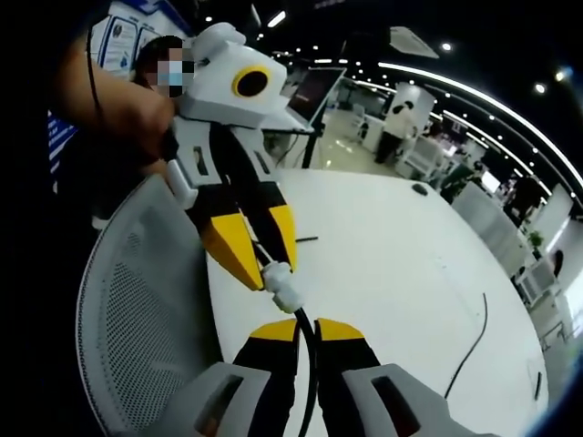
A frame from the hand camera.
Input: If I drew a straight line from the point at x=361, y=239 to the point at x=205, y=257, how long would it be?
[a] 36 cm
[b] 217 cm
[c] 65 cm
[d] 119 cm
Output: a
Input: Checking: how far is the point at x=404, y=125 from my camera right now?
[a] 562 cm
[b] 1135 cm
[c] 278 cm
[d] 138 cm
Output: c
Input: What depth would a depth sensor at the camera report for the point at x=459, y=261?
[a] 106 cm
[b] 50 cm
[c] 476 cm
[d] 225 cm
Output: b
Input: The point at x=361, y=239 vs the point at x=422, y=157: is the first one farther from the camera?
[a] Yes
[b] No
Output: b
